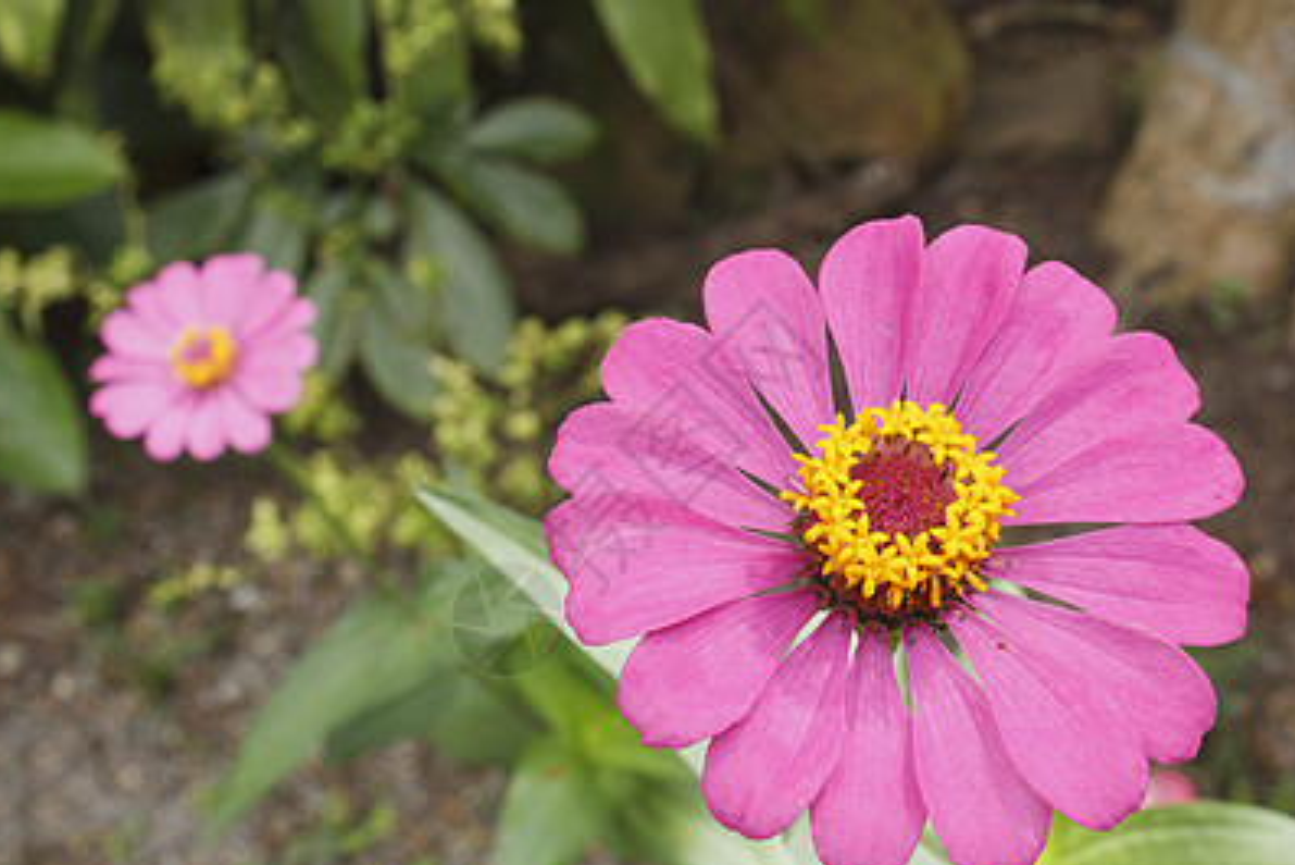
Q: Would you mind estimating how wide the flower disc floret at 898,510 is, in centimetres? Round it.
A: 2 centimetres
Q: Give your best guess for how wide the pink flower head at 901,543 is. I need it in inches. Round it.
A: 3 inches
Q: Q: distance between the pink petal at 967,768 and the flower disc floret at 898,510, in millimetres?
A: 29 millimetres
